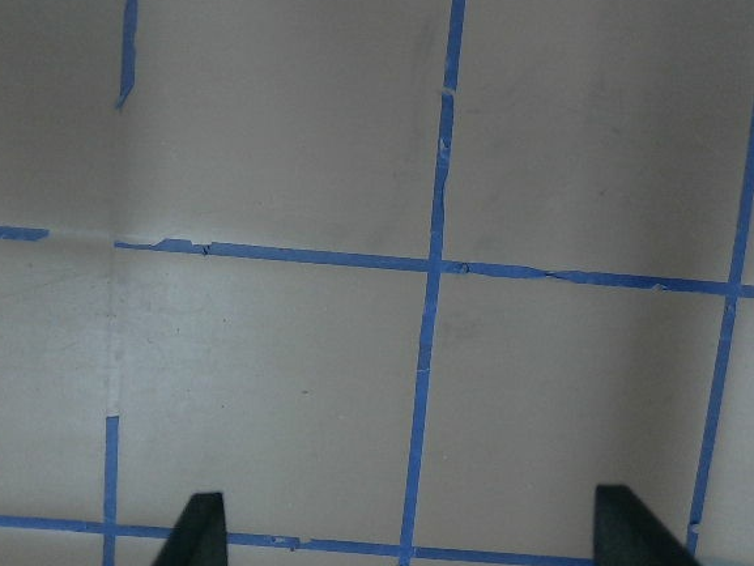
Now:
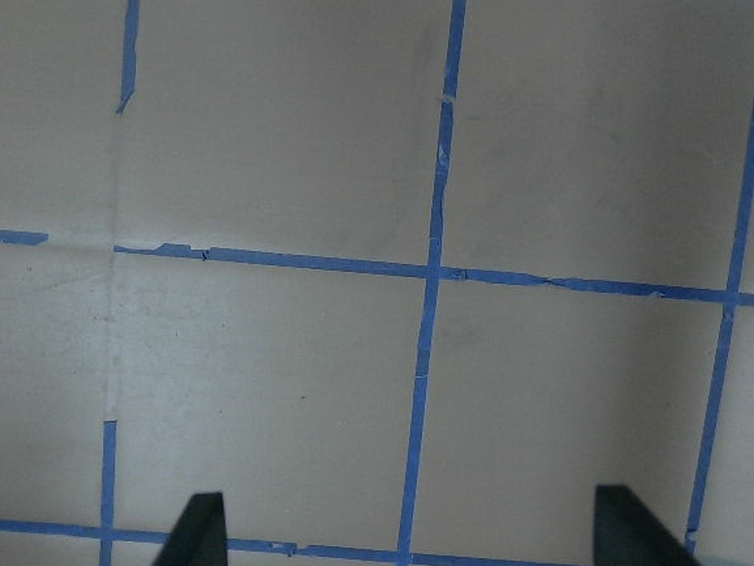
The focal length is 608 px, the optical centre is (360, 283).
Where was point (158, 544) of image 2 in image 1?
[160, 540]
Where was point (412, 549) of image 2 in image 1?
[414, 543]
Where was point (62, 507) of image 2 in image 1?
[65, 503]
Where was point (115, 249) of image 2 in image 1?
[116, 244]
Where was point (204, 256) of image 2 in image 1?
[205, 251]
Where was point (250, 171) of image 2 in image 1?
[250, 166]
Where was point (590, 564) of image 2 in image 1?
[590, 557]
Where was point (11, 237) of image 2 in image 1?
[11, 233]
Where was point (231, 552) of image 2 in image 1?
[233, 548]
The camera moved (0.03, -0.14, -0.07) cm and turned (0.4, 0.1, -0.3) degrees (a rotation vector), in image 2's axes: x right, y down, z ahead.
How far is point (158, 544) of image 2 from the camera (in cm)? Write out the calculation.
Match in image 1: (160, 540)
Lens distortion: small
Corrected for the turn = (160, 540) rotated by (-0.4, -0.1, 0.3) degrees = (157, 544)
Disparity in x = 157 - 158 = -1 px, too small to triangulate
Depth ~ 50.2 cm
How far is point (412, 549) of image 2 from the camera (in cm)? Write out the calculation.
Match in image 1: (414, 543)
Lens distortion: small
Corrected for the turn = (414, 543) rotated by (-0.4, -0.1, 0.3) degrees = (412, 548)
Disparity in y = 548 - 549 = -1 px, too small to triangulate
Depth ~ 50.4 cm
